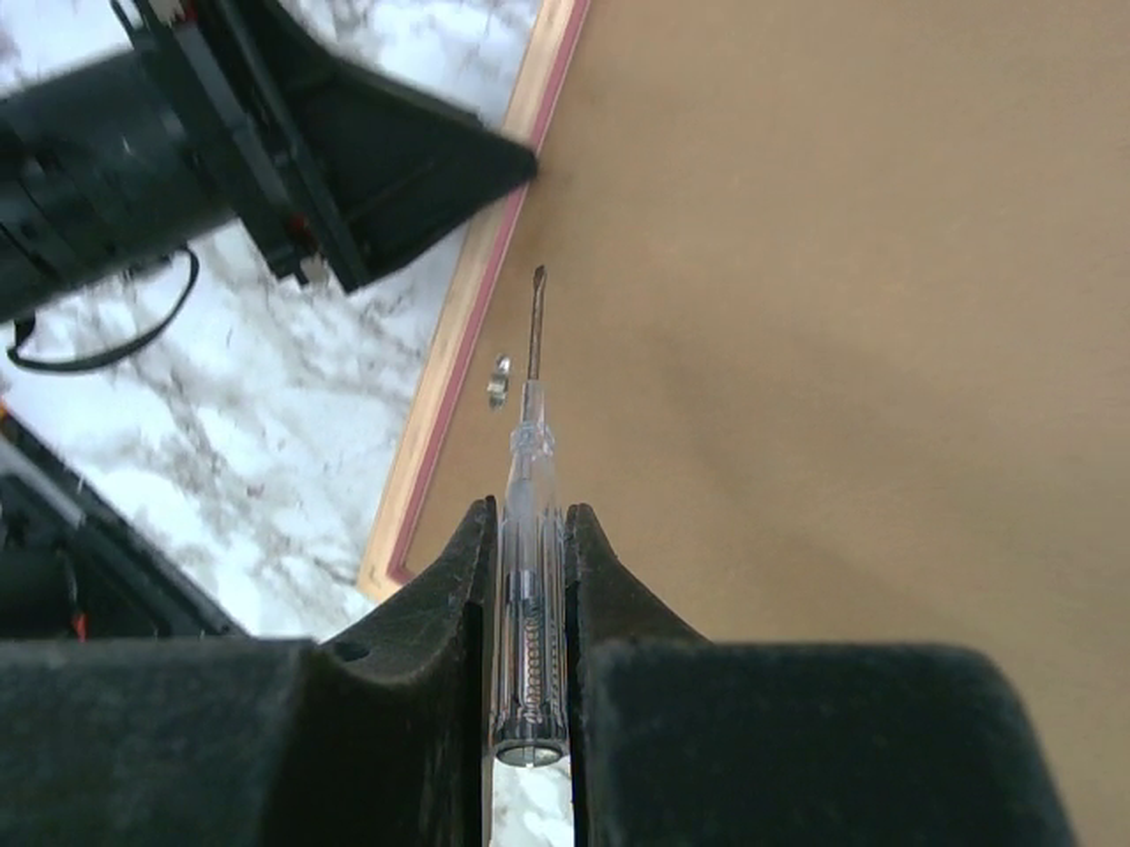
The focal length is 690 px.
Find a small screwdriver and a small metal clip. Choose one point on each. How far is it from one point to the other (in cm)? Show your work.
Small screwdriver: at (527, 706), depth ≈ 10.1 cm
Small metal clip: at (500, 378), depth ≈ 28.9 cm
Difference in the image plane ≈ 6.6 cm
Depth difference = 28.9 − 10.1 = 18.8 cm
Total distance = √(difference in the image plane² + depth difference²) = √(6.6² + 18.8²) = 19.9 cm
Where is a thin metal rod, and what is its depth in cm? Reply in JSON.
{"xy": [539, 274], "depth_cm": 28.2}
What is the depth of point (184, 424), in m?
0.402
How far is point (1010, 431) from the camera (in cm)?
21.2
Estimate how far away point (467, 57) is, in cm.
30.6
